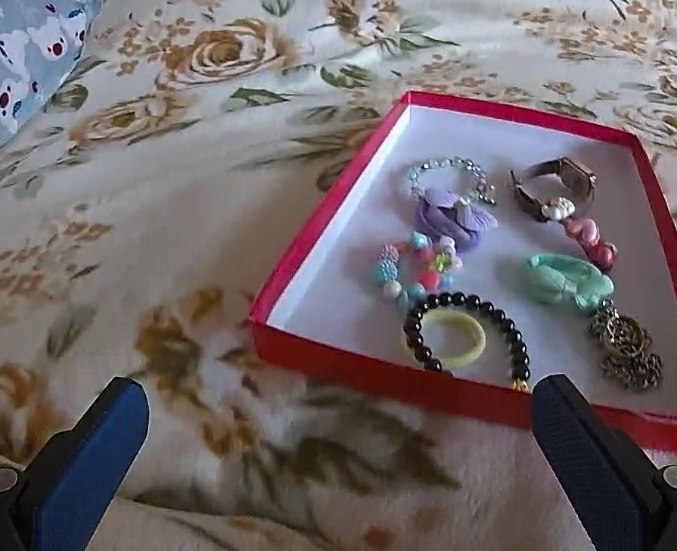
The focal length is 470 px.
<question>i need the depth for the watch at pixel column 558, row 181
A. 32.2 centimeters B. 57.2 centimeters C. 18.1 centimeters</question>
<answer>A</answer>
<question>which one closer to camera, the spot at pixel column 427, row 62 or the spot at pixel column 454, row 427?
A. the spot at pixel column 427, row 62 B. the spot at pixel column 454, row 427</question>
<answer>B</answer>
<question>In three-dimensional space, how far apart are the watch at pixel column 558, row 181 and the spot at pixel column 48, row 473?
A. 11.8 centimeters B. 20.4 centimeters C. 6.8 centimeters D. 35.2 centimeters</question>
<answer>D</answer>
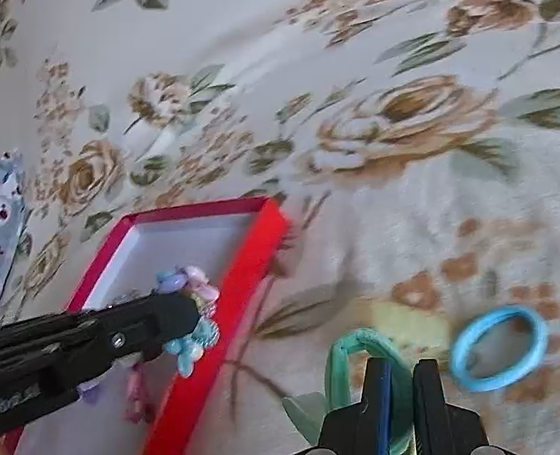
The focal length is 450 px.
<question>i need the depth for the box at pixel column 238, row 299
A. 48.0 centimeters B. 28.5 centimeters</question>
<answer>B</answer>
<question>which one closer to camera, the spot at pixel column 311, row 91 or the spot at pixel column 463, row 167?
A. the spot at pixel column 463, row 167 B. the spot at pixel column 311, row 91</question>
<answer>A</answer>
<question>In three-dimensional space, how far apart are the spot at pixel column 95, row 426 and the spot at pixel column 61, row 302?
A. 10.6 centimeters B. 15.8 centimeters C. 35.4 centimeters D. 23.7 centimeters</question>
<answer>D</answer>
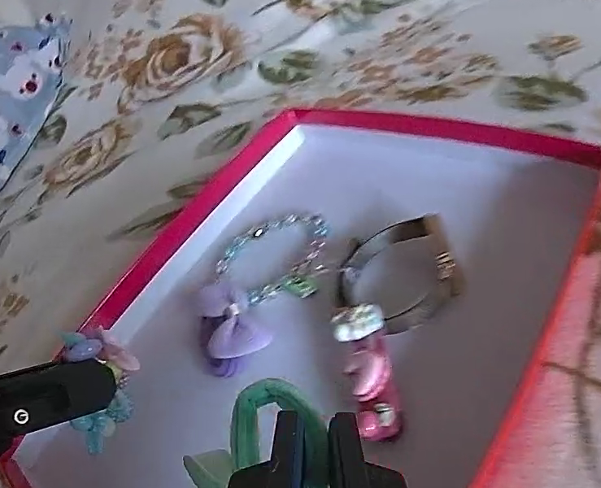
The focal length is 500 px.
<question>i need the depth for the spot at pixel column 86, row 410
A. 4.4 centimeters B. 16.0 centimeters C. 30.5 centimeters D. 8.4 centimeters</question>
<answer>B</answer>
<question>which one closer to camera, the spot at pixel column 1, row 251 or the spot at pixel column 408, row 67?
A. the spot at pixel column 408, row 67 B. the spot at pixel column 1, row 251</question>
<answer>A</answer>
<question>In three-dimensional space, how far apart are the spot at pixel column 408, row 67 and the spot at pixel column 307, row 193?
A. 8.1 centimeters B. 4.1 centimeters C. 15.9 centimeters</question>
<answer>C</answer>
